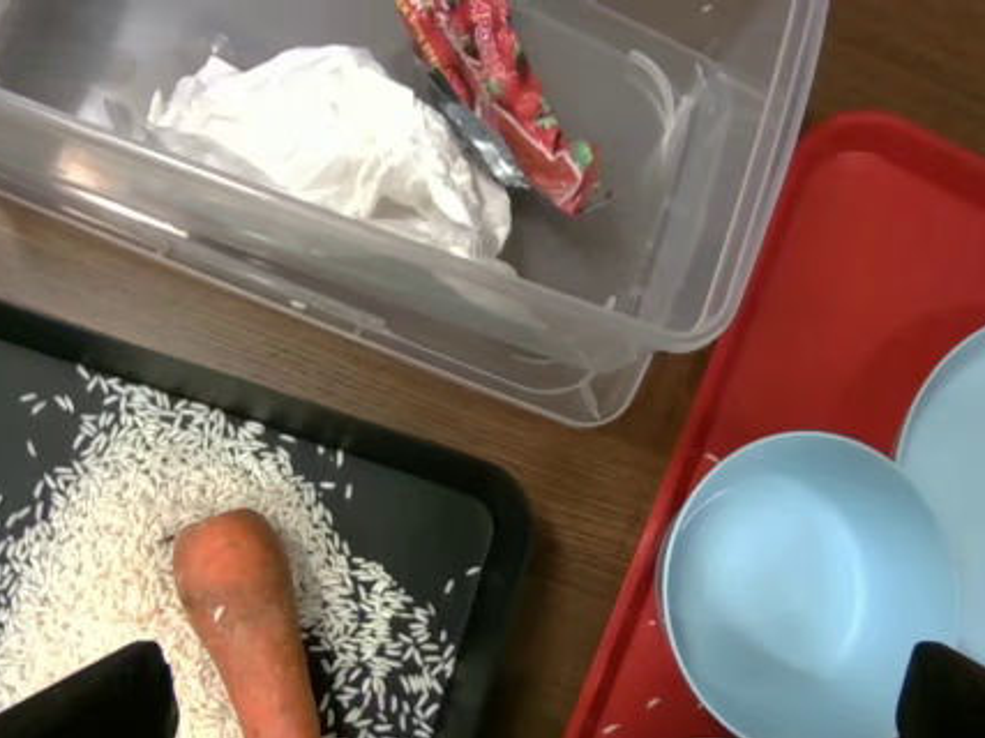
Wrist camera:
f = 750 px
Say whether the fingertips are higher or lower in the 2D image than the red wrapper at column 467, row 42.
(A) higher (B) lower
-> (B) lower
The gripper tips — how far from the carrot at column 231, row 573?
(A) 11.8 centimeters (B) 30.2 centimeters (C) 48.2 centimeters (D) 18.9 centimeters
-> (D) 18.9 centimeters
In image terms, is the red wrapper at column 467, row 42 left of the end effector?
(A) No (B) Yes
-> (B) Yes
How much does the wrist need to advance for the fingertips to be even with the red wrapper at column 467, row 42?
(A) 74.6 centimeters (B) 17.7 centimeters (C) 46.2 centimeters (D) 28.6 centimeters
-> (D) 28.6 centimeters
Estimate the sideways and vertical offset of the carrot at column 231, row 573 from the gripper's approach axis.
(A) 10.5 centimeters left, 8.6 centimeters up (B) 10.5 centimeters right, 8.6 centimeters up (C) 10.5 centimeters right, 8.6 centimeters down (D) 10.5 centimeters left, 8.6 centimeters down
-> (D) 10.5 centimeters left, 8.6 centimeters down
